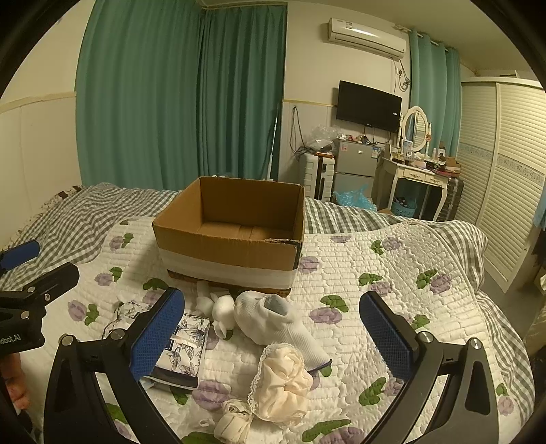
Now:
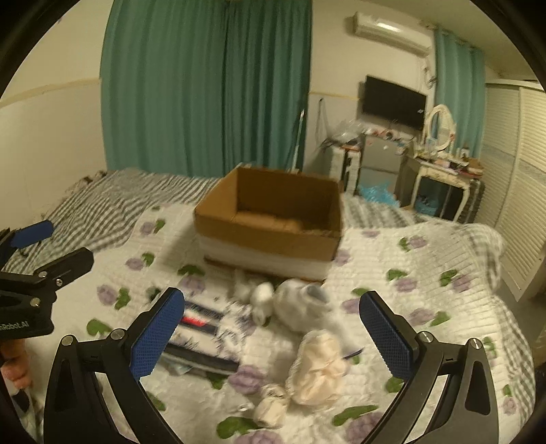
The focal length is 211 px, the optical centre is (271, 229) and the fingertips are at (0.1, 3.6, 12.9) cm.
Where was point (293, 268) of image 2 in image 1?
[255, 278]
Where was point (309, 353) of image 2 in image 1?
[269, 368]
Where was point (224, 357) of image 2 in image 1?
[180, 371]
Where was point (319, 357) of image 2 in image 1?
[280, 371]
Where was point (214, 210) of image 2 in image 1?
[175, 222]
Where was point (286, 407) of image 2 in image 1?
[249, 423]
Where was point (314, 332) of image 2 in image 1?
[274, 345]
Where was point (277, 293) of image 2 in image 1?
[236, 305]
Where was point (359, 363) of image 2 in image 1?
[330, 375]
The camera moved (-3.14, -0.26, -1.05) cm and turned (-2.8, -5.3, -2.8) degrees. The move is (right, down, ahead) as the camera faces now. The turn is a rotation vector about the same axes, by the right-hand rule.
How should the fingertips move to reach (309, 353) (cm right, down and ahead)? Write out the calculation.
Same point in image 1: (269, 368)
Lens distortion: too large to triangulate
Estimated depth ≈ 19.1 cm
Right of the camera ≈ 3.9 cm
Down from the camera ≈ 13.0 cm
From the fingertips = (right, down, depth) − fingertips = (3.9, 13.0, 19.1) − (0.1, 3.6, 12.9) = (3.8, 9.4, 6.2) cm
Between the fingers? no
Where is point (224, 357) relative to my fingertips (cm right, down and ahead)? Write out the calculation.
Same point in image 1: (180, 371)
Lens distortion: too large to triangulate
Estimated depth ≈ 17.6 cm
Right of the camera ≈ -4.6 cm
Down from the camera ≈ 12.5 cm
From the fingertips = (right, down, depth) − fingertips = (-4.6, 12.5, 17.6) − (0.1, 3.6, 12.9) = (-4.7, 8.9, 4.7) cm
Between the fingers? no
